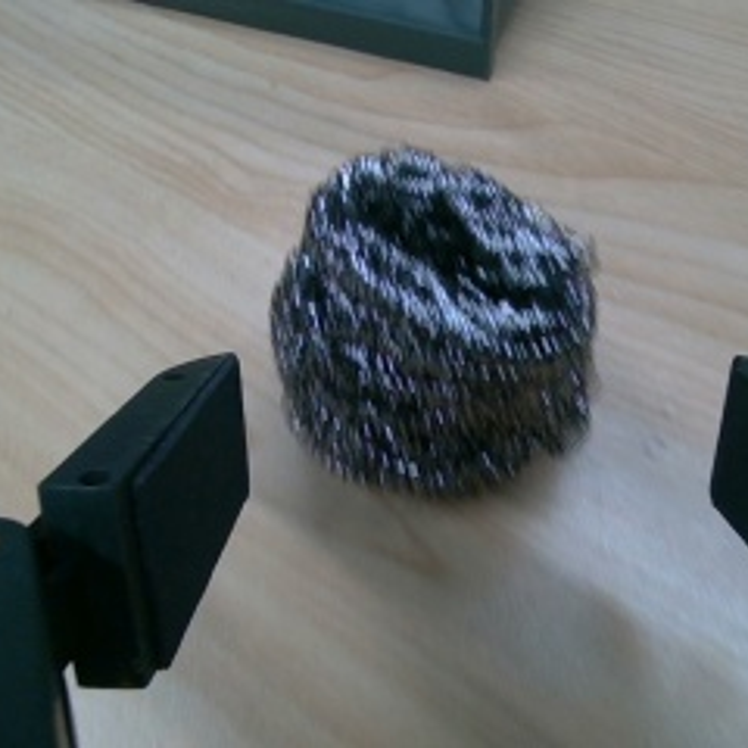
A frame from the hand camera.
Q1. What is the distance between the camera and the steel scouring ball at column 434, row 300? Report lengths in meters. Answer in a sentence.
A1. The camera is separated from the steel scouring ball at column 434, row 300 by 0.105 m.

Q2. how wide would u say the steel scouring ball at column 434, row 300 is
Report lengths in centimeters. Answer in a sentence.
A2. Side to side, the width of the steel scouring ball at column 434, row 300 is about 5.6 cm.

